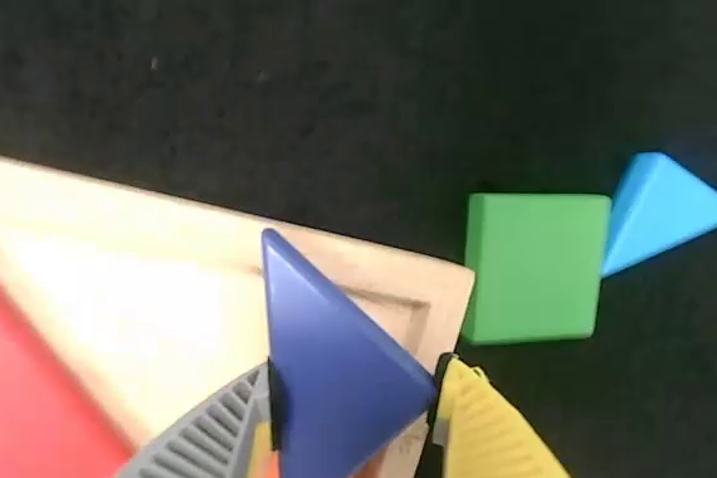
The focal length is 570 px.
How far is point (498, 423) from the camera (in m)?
0.107
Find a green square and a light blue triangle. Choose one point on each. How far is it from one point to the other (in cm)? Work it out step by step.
Green square: at (533, 264), depth ≈ 14.0 cm
Light blue triangle: at (659, 214), depth ≈ 14.9 cm
Gap across the image ≈ 3.8 cm
Depth gap = 14.9 − 14.0 = 0.9 cm
Straight-line distance = √(gap across the image² + depth gap²) = √(3.8² + 0.9²) = 3.9 cm
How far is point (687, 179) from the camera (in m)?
0.149
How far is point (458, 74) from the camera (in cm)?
13.4
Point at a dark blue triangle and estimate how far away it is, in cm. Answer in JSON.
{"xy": [327, 384], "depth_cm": 11.8}
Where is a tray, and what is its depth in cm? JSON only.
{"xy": [176, 227], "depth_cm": 11.5}
